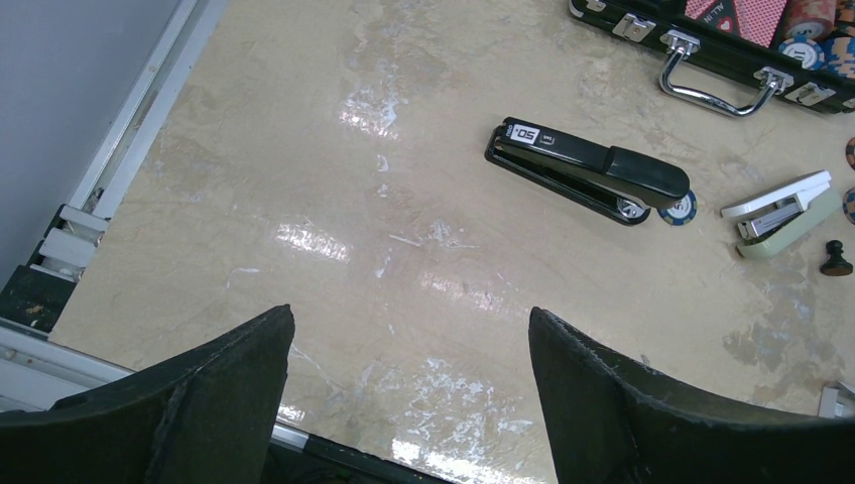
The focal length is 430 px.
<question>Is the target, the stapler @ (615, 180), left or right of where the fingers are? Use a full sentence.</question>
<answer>With respect to the fingers, the stapler @ (615, 180) is located on the right.</answer>
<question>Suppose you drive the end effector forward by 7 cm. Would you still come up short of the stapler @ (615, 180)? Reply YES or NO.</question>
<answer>YES</answer>
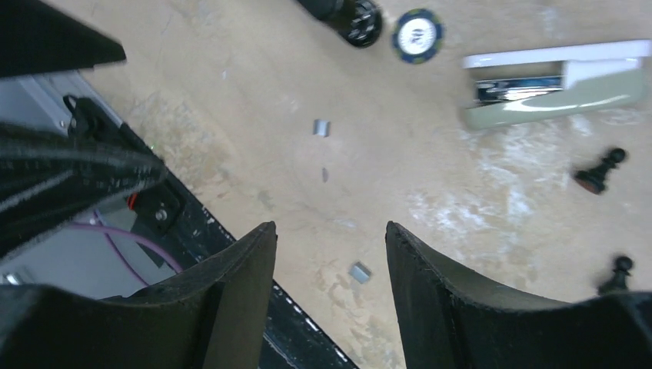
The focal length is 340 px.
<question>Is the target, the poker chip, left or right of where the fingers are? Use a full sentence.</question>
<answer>With respect to the fingers, the poker chip is located on the right.</answer>
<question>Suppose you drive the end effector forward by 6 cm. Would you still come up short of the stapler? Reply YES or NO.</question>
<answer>YES</answer>
